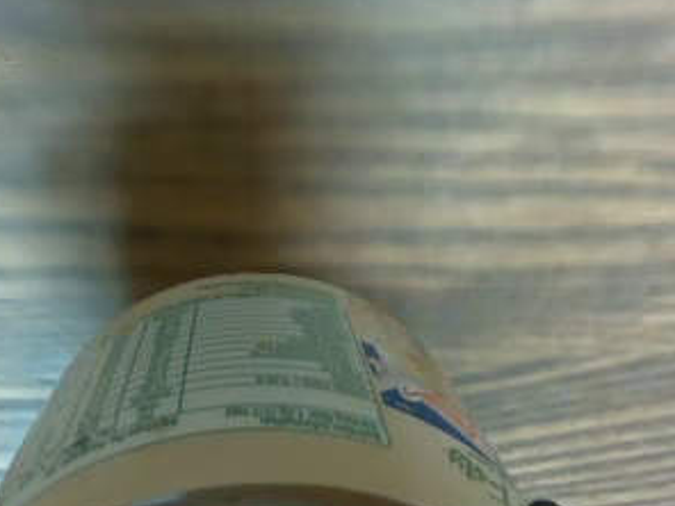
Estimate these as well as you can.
> Judging from the image, how far is the spot at (87, 254) from the spot at (502, 352)? (Unit: centimeters) Just the number.
8.6
> What's the distance to the spot at (28, 502) from the camera position? (Unit: centimeters) Just the number.
6.8
> Report the depth value at the spot at (559, 183). (Unit: centimeters) Just the number.
14.5
> Guess how far the spot at (584, 418) is from the lens. (Unit: centimeters) Just the number.
16.4
> What's the as-the-crow-flies distance from the spot at (559, 183) to the spot at (28, 502)? (Unit: centimeters) Just the number.
11.2
> Okay, how far behind the spot at (142, 156) does the spot at (502, 352) sit? (Unit: centimeters) Just the number.
2.4
